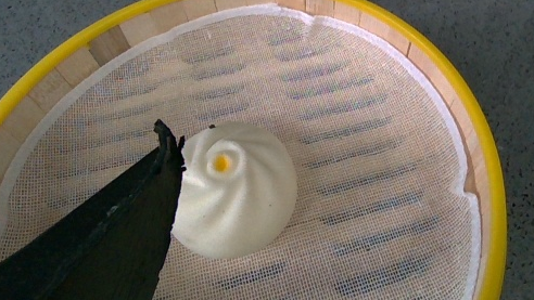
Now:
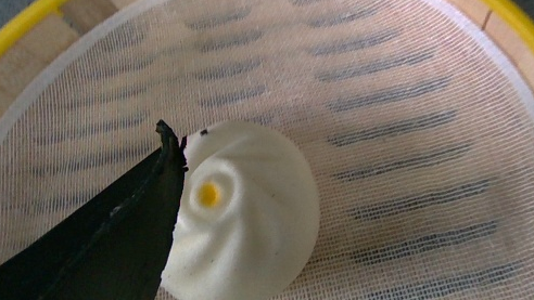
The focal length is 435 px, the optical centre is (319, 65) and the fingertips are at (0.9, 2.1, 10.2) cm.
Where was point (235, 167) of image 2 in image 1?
[239, 145]
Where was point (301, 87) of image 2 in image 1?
[277, 103]
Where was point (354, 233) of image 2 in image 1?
[322, 203]
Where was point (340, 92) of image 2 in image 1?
[306, 106]
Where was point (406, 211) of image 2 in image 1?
[359, 186]
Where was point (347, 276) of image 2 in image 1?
[318, 233]
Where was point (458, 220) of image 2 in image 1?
[396, 189]
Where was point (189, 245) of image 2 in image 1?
[207, 199]
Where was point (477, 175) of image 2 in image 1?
[408, 159]
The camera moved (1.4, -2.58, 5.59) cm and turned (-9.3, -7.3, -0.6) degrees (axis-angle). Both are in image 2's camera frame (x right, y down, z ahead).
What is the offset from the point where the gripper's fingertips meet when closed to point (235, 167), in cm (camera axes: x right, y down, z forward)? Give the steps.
Match in image 1: (239, 145)
Lens distortion: small
With the camera's turn undone = (239, 145) rotated by (9.3, 7.3, 0.6) degrees = (296, 72)
Parallax in y = 72 − 167 = -95 px
Pixels from centre = 72 − 65 = 7 px
Depth = (focal length × move down − pixels from centre × move ahead) / parallax = (435 × (-2.58) − 7 × 5.59) / (-95) = (-1122.3 − 39.13) / (-95) = -1161.43 / (-95) = 12.2 cm
Right of the camera = (x − centre x) × depth / focal length = (235 − 319) × 12.2 / 435 = -2.4 cm
Down from the camera = (y − centre y) × depth / focal length = (167 − 65) × 12.2 / 435 = 2.9 cm
Offset = (right, down, depth) − fingertips = (-2.4, 2.9, 12.2) − (0.9, 2.1, 10.2) = (-3.3, 0.8, 2.0) cm
Between the fingers? maybe
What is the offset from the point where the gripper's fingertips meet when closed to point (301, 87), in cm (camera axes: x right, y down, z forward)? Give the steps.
Match in image 1: (277, 103)
Lens distortion: small
With the camera's turn undone = (277, 103) rotated by (9.3, 7.3, 0.6) degrees = (333, 32)
Parallax in y = 32 − 87 = -55 px
Pixels from centre = 32 − 65 = -33 px
Depth = (focal length × move down − pixels from centre × move ahead) / parallax = (435 × (-2.58) − (-33) × 5.59) / (-55) = (-1122.3 − (-184.47)) / (-55) = -937.83 / (-55) = 17.1 cm
Right of the camera = (x − centre x) × depth / focal length = (301 − 319) × 17.1 / 435 = -0.7 cm
Down from the camera = (y − centre y) × depth / focal length = (87 − 65) × 17.1 / 435 = 0.9 cm
Offset = (right, down, depth) − fingertips = (-0.7, 0.9, 17.1) − (0.9, 2.1, 10.2) = (-1.6, -1.2, 6.9) cm
Between the fingers? no
